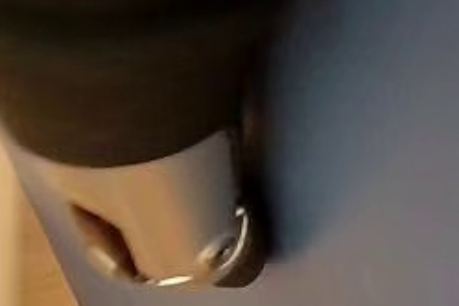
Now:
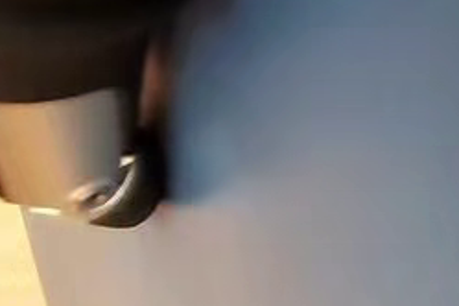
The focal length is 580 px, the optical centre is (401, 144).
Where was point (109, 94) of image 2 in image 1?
on the gripper
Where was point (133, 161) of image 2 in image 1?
on the gripper
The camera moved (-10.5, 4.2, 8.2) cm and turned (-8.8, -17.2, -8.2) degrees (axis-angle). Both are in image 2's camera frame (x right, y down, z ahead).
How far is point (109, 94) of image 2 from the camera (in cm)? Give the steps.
In image 1: it moves with the camera, so can't triangulate
Estimated depth ≈ 9.4 cm
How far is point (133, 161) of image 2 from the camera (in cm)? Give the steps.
In image 1: it moves with the camera, so can't triangulate
Estimated depth ≈ 10.8 cm
